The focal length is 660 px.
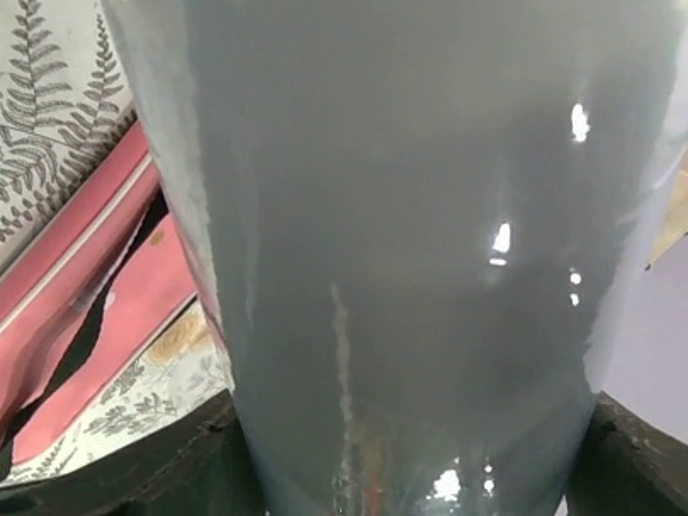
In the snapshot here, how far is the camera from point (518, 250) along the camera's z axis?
0.07 m

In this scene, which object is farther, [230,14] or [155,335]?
[155,335]

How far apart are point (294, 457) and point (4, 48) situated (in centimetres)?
19.4

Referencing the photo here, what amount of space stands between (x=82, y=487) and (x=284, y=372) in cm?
2.7

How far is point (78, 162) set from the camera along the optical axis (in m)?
0.29

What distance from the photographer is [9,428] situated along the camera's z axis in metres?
0.31

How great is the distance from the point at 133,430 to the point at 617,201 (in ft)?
1.52

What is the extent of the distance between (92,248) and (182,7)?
0.817ft

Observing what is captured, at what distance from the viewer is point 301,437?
0.09 meters

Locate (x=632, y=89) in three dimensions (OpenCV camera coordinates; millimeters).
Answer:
(27, -16, 59)

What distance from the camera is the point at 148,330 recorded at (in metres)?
0.38

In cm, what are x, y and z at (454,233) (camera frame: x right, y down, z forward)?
(1.1, -0.2, 6.5)

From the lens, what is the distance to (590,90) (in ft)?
0.19

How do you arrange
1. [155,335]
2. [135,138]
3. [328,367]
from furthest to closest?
[155,335] > [135,138] > [328,367]

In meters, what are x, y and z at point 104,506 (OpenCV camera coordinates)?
(-0.025, 0.026, 0.071)

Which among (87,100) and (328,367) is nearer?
(328,367)

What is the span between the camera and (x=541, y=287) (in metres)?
0.07

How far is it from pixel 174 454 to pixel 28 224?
0.727 ft

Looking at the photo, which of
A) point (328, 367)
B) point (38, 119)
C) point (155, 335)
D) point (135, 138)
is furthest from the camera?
point (155, 335)

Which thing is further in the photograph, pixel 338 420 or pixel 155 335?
pixel 155 335

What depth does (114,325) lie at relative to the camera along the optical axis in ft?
1.14

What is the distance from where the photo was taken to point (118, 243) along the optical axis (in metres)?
0.30
